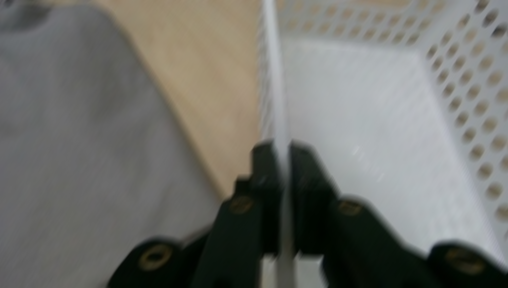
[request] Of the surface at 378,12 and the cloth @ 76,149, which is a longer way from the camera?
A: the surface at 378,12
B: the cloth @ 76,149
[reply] A
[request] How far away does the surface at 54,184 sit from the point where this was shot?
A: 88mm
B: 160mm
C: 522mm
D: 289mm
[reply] B
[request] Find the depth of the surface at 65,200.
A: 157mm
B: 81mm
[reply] A
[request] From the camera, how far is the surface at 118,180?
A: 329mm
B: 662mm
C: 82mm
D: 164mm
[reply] D
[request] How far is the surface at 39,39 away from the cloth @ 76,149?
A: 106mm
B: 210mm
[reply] A
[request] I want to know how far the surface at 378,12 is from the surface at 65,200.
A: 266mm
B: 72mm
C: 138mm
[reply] A
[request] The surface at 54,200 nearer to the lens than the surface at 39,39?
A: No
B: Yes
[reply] B
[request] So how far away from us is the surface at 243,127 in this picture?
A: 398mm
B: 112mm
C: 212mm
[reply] C
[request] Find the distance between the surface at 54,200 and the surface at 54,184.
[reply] 10mm
